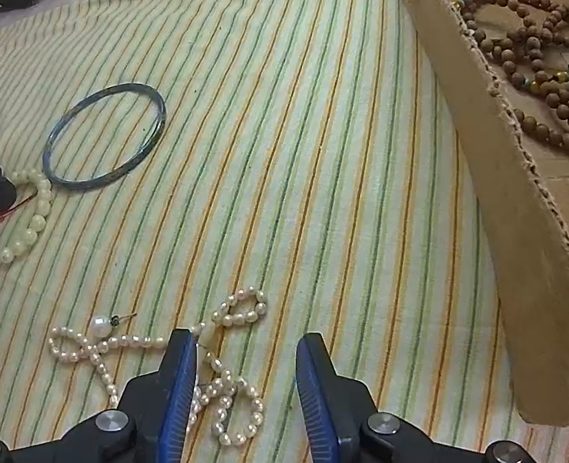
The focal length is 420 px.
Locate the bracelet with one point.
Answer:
(9, 246)

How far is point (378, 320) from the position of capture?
5.41 inches

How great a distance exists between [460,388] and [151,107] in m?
0.185

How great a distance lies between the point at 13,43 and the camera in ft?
0.873

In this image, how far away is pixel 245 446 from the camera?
0.125 metres

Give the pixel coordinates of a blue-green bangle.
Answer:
(125,92)

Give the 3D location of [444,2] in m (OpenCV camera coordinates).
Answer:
(0.052, -0.071, 0.113)

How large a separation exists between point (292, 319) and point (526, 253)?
0.260 feet

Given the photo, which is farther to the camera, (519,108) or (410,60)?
(410,60)

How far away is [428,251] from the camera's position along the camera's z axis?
145 millimetres

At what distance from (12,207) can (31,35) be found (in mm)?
172

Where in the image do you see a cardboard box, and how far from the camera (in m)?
(545, 267), 0.085 m

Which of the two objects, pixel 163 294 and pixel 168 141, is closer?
pixel 163 294

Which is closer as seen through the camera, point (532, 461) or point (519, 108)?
point (532, 461)

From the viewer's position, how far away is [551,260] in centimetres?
8.1

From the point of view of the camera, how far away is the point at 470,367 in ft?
0.411

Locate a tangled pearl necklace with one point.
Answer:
(93, 344)

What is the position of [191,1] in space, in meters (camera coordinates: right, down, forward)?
(-0.057, -0.149, 0.241)

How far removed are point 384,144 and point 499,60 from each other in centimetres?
7.9

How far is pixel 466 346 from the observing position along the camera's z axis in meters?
0.128

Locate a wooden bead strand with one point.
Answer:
(545, 28)

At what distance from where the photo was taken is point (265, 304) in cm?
14.5
